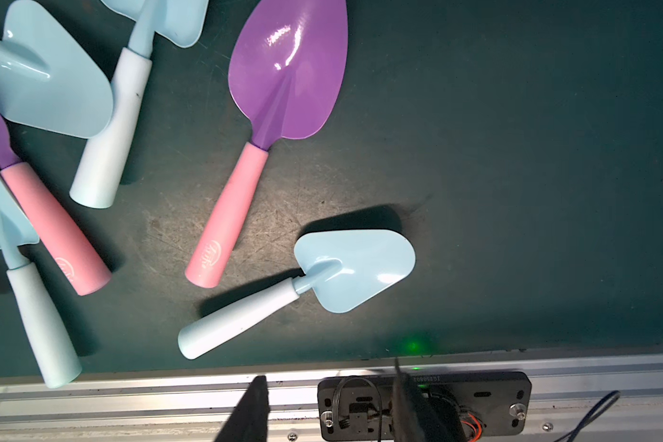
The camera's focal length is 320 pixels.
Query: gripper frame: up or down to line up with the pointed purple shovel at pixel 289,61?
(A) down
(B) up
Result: (B)
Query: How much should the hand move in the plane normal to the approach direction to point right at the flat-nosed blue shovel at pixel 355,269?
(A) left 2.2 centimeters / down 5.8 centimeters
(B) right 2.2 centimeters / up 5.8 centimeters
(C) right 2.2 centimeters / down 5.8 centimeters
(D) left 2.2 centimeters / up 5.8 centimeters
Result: (C)
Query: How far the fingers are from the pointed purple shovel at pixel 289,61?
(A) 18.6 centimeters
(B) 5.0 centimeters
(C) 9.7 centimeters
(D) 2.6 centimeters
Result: (A)
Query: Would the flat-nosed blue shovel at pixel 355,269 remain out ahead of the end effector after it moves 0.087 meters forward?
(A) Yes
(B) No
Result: (A)
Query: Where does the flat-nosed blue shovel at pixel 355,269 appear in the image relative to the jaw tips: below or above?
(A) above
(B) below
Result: (A)
